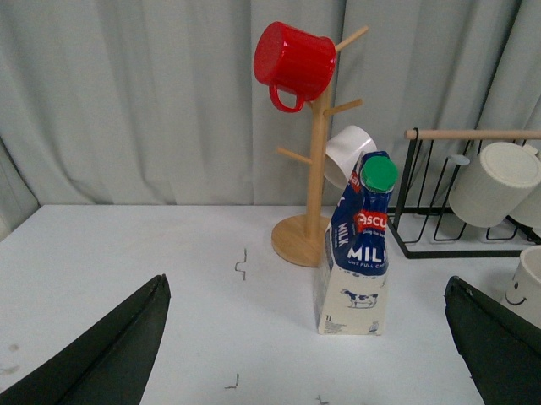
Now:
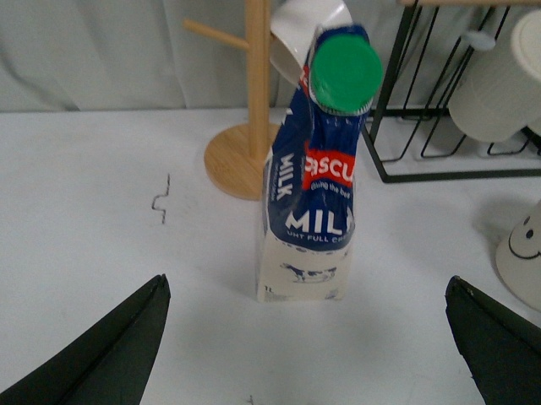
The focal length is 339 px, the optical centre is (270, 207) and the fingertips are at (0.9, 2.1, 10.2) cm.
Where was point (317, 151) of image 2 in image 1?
[366, 212]
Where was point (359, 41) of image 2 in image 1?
[385, 158]
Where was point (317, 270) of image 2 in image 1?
[365, 294]
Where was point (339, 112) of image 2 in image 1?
[377, 190]
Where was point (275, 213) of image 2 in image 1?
[339, 253]
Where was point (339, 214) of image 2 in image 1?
[379, 249]
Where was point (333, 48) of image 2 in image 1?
[372, 161]
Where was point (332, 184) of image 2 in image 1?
[374, 231]
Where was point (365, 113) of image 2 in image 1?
[390, 192]
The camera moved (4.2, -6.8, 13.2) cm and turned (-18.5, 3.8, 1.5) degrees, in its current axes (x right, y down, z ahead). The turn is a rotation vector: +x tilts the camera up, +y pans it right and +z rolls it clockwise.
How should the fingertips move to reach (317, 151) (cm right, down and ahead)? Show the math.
Match in image 1: (366, 212)
Lens distortion: small
Without the rotation = (366, 212) rotated by (18.5, -3.8, -1.5) degrees = (345, 98)
Disparity in y = 98 - 151 = -53 px
Pixels from centre = 98 - 207 = -109 px
Depth = (focal length · move down - pixels from centre · move ahead) / disparity = (339 · (-6.8) - (-109) · 13.2) / (-53) = (-2305.2 - (-1438.8)) / (-53) = -866.4 / (-53) = 16.3 cm
Right of the camera = (x - centre x) · depth / focal length = (317 - 270) · 16.3 / 339 = 2.3 cm
Down from the camera = (y - centre y) · depth / focal length = (151 - 207) · 16.3 / 339 = -2.7 cm
Offset = (right, down, depth) - fingertips = (2.3, -2.7, 16.3) - (0.9, 2.1, 10.2) = (1.4, -4.8, 6.1) cm
Would the fingertips close on that exact spot? no
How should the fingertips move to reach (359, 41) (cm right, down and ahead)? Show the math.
Match in image 1: (385, 158)
Lens distortion: small
Without the rotation = (385, 158) rotated by (18.5, -3.8, -1.5) degrees = (368, 36)
Disparity in x = 368 - 359 = 9 px, too small to triangulate
Depth ≈ 14.3 cm
Right of the camera = (x - centre x) · depth / focal length = (359 - 270) · 14.3 / 339 = 3.8 cm
Down from the camera = (y - centre y) · depth / focal length = (41 - 207) · 14.3 / 339 = -7.0 cm
Offset = (right, down, depth) - fingertips = (3.8, -7.0, 14.3) - (0.9, 2.1, 10.2) = (2.9, -9.1, 4.1) cm
Would the fingertips close on that exact spot? no
